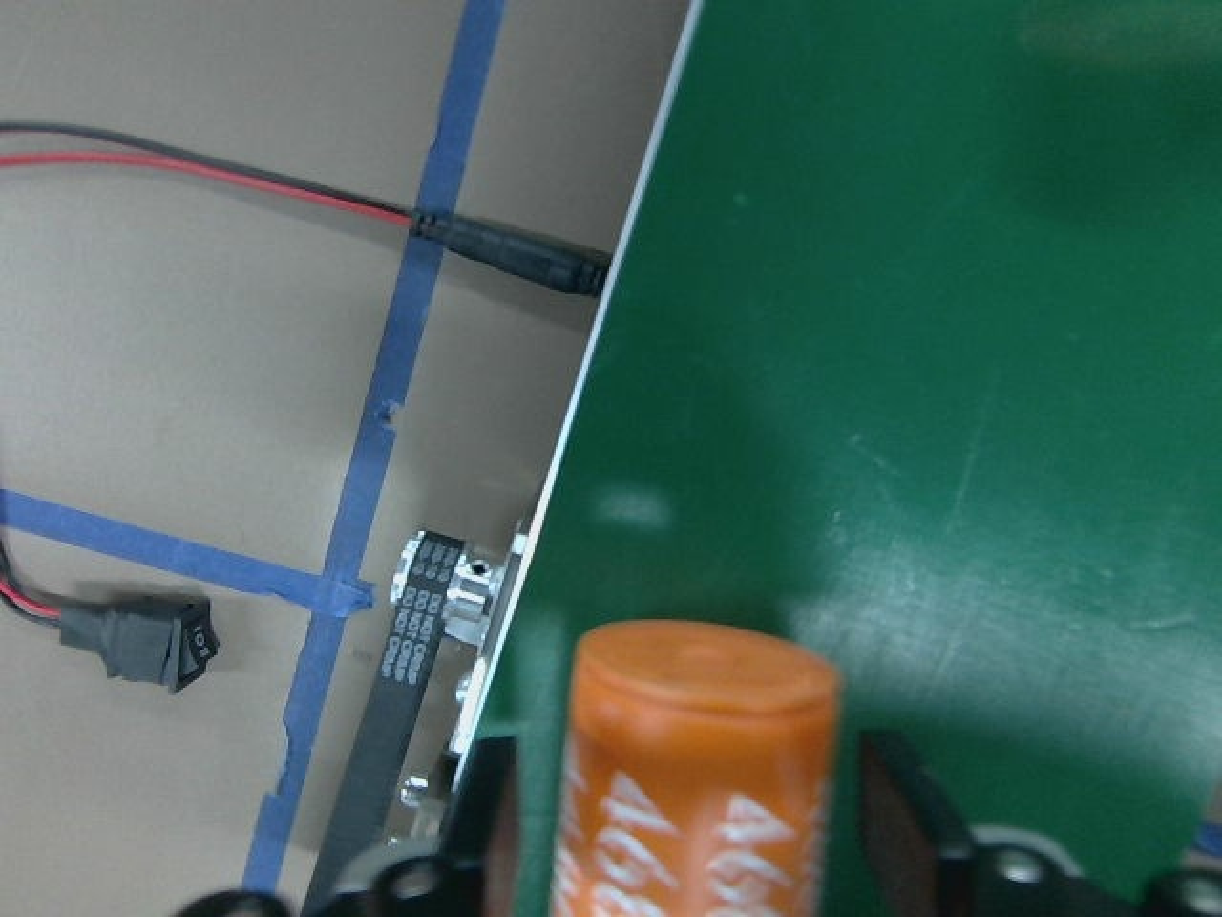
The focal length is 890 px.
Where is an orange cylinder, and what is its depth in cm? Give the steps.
Position in the image: (701, 725)
Opposite edges: (566, 763), (828, 789)
Apparent span = √((828 - 566)² + (789 - 763)²) = 263 px
Physical span ≈ 4.4 cm
Distance from the camera = focal length × physical span / apparent span = 890 × 4.4 / 263 = 14.9 cm
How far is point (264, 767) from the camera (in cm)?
25.5
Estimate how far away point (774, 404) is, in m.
0.168
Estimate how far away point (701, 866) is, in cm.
13.9
